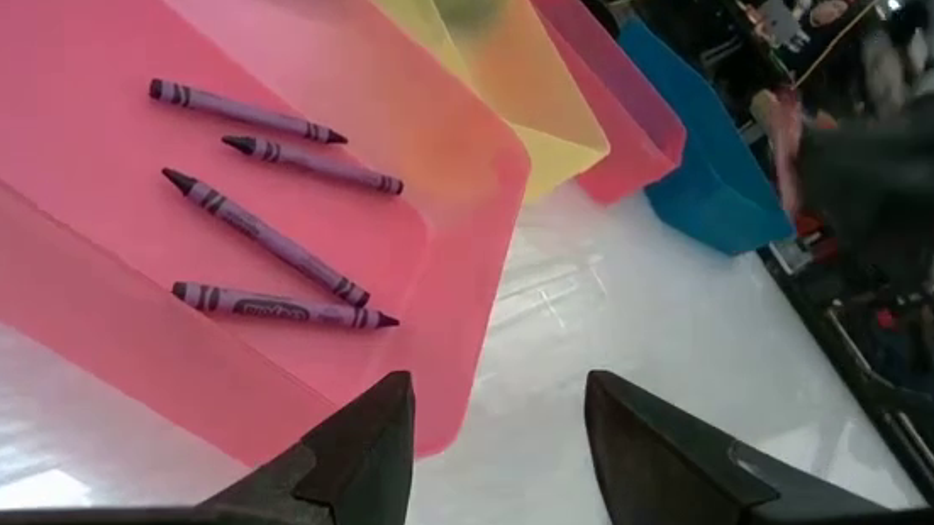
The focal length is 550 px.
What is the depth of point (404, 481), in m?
0.093
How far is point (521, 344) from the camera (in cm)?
28.7
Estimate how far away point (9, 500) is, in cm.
14.1
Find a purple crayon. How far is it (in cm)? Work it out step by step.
Location: (216, 204)
Endpoints: (163, 169), (366, 302)
Span in the image = sqrt((366 - 163)^2 + (302 - 169)^2) = 243 px
Real span: about 9.6 cm
Depth = focal length * real span / span in the image = 550 * 9.6 / 243 = 21.7 cm
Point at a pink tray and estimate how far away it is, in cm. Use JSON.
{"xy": [34, 66], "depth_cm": 20.9}
